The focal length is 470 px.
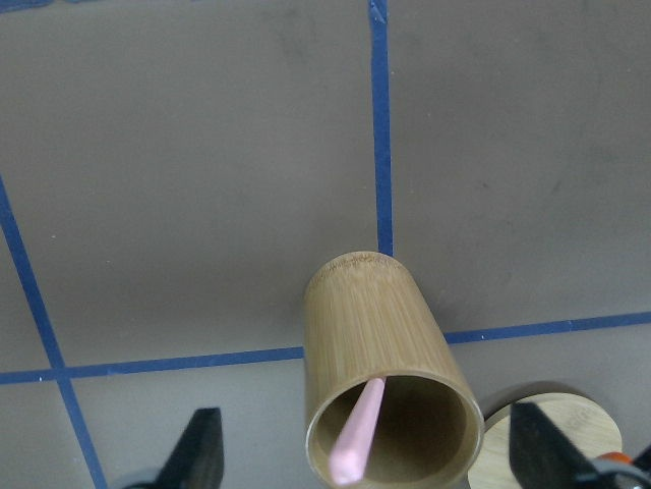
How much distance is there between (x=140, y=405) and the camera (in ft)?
1.156

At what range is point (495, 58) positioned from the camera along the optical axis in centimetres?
27.5

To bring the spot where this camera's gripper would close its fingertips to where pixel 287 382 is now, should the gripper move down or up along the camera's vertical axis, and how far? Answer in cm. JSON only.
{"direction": "down", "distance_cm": 4.5}

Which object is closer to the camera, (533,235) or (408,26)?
(408,26)

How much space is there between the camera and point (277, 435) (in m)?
0.369

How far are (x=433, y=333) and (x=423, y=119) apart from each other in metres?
0.129

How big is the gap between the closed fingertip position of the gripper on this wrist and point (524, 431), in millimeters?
51

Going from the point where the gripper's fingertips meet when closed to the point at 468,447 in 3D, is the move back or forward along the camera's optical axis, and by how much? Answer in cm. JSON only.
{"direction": "forward", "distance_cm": 6.2}

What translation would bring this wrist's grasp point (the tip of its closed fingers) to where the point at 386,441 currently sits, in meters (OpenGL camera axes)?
(0.019, -0.050, -0.100)

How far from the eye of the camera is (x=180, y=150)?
0.934 ft

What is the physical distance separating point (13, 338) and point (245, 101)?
233 millimetres

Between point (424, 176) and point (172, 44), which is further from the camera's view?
point (424, 176)

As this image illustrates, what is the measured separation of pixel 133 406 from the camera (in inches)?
13.87

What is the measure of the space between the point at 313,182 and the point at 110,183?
12.6 centimetres

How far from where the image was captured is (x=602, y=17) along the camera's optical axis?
0.269 metres

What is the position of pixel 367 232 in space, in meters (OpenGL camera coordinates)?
(0.024, 0.006, -0.311)

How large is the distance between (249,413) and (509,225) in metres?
0.235

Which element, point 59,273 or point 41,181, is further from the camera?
point 59,273

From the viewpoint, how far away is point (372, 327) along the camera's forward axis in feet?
0.753

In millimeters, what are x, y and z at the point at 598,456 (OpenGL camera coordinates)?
(215, -173, -376)

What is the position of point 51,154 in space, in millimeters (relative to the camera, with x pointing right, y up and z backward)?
(-168, 52, -282)

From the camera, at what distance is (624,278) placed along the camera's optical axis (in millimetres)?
334

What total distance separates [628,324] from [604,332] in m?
0.018

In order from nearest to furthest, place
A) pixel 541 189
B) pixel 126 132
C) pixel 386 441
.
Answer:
pixel 386 441
pixel 126 132
pixel 541 189

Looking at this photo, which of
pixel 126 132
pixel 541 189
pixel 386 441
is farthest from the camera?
pixel 541 189

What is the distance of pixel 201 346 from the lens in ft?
1.102

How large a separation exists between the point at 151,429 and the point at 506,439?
276 millimetres
